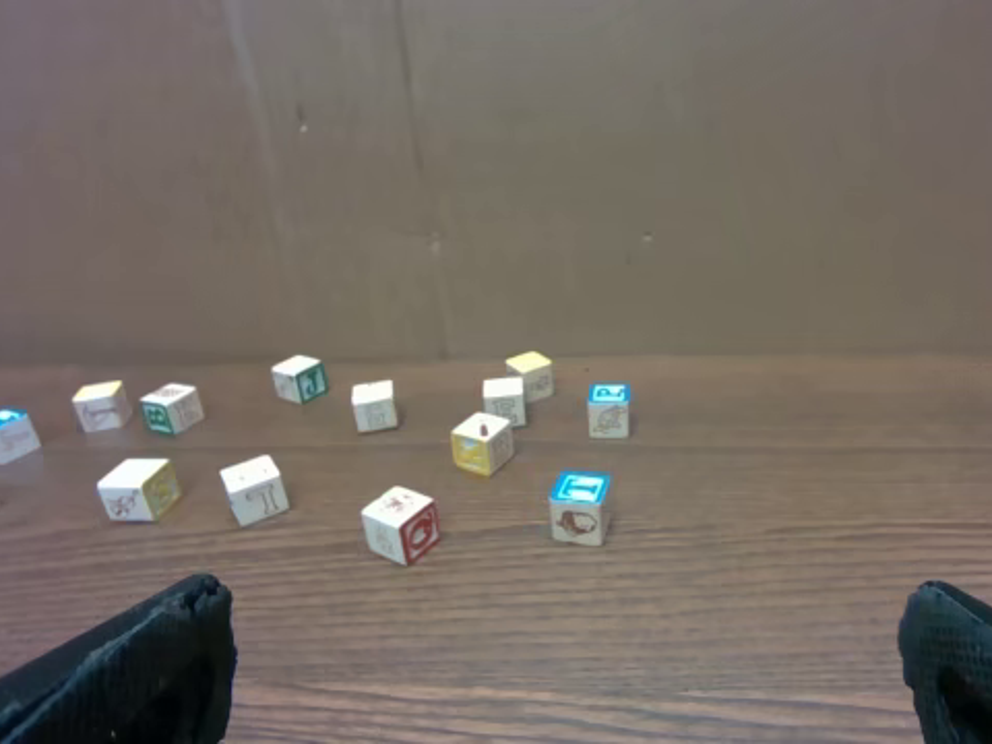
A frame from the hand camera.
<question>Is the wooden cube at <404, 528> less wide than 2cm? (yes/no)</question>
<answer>no</answer>
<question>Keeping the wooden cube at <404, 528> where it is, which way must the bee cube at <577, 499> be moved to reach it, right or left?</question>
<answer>left</answer>
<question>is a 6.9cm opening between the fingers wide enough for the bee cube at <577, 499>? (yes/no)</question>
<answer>yes</answer>
